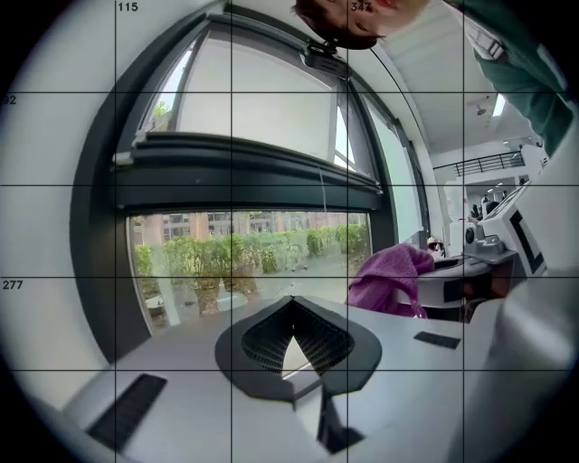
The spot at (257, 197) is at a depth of 249 mm.
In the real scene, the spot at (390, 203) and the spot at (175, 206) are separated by 729 mm, point to point.
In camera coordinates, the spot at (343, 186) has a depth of 388 mm.
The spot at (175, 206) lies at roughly 185 mm from the camera.
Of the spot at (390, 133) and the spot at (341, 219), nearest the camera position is the spot at (341, 219).
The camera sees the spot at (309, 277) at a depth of 445 mm.
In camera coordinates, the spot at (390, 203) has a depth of 527 mm.
